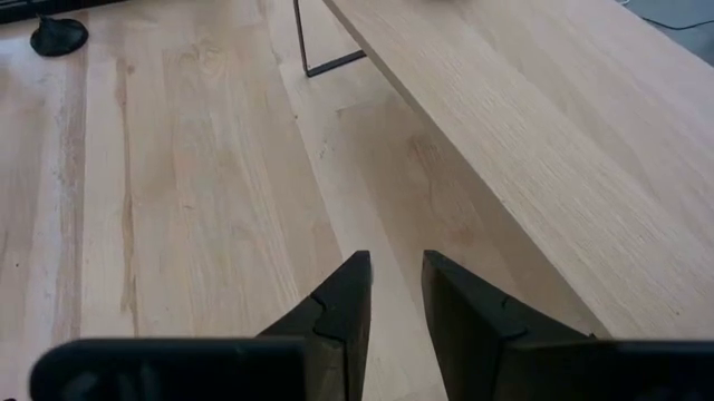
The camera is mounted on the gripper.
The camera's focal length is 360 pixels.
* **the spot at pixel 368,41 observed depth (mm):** 263
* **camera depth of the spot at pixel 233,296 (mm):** 322
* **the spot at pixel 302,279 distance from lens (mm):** 328
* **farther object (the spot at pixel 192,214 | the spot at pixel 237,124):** spot at pixel 237,124
